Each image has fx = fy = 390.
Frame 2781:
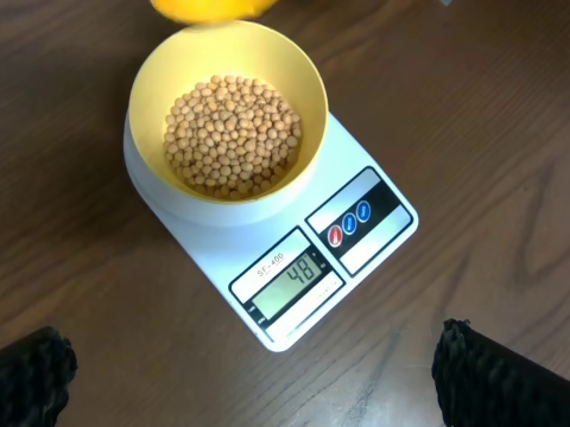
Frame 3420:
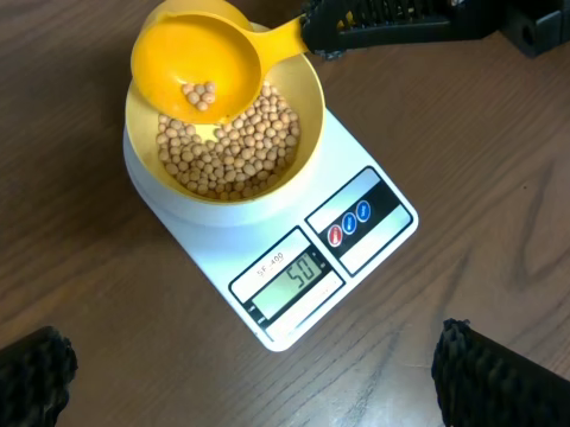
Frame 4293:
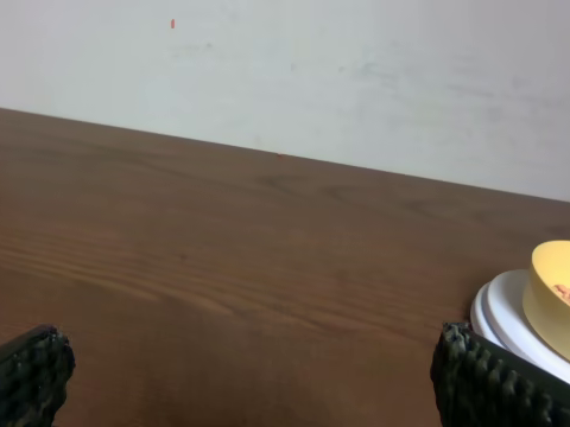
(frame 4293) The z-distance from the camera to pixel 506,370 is 77mm.
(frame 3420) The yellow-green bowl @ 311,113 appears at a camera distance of 249mm.
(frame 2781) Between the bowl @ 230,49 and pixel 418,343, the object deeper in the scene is pixel 418,343.
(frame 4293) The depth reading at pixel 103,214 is 401mm.
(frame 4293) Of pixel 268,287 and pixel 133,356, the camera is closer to pixel 133,356.
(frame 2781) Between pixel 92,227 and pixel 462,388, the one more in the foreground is pixel 462,388.
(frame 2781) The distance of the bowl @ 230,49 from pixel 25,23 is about 201mm.
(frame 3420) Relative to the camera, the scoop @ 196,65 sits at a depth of 199mm.
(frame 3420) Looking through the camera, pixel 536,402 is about 69mm away.
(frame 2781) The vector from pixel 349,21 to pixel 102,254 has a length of 290mm.
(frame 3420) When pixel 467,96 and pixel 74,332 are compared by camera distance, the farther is pixel 467,96.
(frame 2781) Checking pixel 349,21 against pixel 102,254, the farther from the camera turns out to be pixel 349,21.
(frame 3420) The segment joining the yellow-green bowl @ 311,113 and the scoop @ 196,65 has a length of 81mm.
